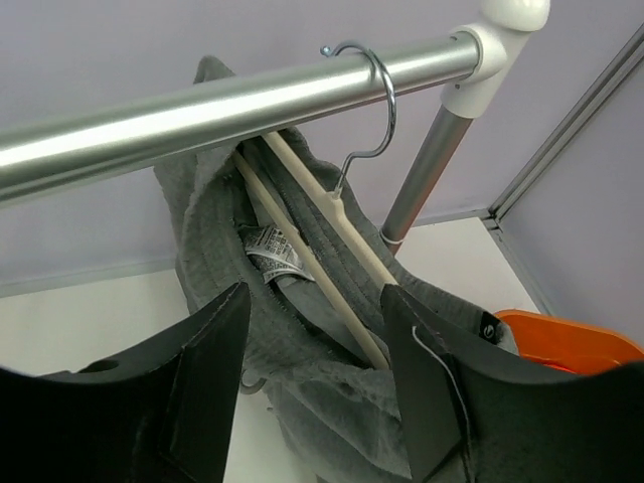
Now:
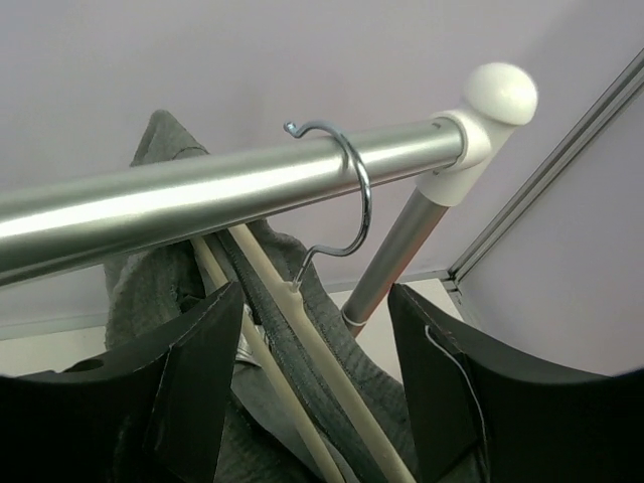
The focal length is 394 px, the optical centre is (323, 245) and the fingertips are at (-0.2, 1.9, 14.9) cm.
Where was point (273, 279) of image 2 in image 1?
[316, 191]
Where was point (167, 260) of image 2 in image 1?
[224, 190]
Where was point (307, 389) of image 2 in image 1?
[351, 296]
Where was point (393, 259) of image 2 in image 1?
[422, 179]
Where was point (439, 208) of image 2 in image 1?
[463, 122]
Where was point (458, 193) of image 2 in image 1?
[479, 104]
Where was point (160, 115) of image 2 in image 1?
[207, 60]
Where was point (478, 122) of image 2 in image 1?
[493, 32]
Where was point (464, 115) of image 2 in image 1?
[480, 27]
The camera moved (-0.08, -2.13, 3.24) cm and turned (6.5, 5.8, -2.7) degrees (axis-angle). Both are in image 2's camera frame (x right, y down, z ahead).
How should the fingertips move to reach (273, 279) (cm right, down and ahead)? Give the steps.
Same point in image 1: (316, 191)
Lens distortion: small
With the camera's turn undone = (316, 191) rotated by (-6.5, -5.8, 2.7) degrees = (278, 235)
Disparity in y = 235 - 279 = -44 px
Pixels from centre = 235 - 245 = -10 px
Depth = (focal length * move down - pixels from centre * move ahead) / disparity = (394 * (-2.13) - (-10) * 3.24) / (-44) = (-839.22 - (-32.4)) / (-44) = -806.82 / (-44) = 18.3 cm
Right of the camera = (x - centre x) * depth / focal length = (273 - 323) * 18.3 / 394 = -2.3 cm
Down from the camera = (y - centre y) * depth / focal length = (279 - 245) * 18.3 / 394 = 1.6 cm
From the fingertips = (right, down, depth) - fingertips = (-2.3, 1.6, 18.3) - (-0.2, 1.9, 14.9) = (-2.1, -0.3, 3.4) cm
Is that point where the fingertips would close? no
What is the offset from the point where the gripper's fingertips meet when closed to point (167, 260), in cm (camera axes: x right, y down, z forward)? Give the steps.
Same point in image 1: (224, 190)
Lens distortion: small
With the camera's turn undone = (224, 190) rotated by (-6.5, -5.8, 2.7) degrees = (183, 228)
Disparity in y = 228 - 260 = -32 px
Pixels from centre = 228 - 245 = -17 px
Depth = (focal length * move down - pixels from centre * move ahead) / disparity = (394 * (-2.13) - (-17) * 3.24) / (-32) = (-839.22 - (-55.08)) / (-32) = -784.14 / (-32) = 24.5 cm
Right of the camera = (x - centre x) * depth / focal length = (167 - 323) * 24.5 / 394 = -9.7 cm
Down from the camera = (y - centre y) * depth / focal length = (260 - 245) * 24.5 / 394 = 0.9 cm
From the fingertips = (right, down, depth) - fingertips = (-9.7, 0.9, 24.5) - (-0.2, 1.9, 14.9) = (-9.5, -1.0, 9.6) cm
Is that point where the fingertips would close? no
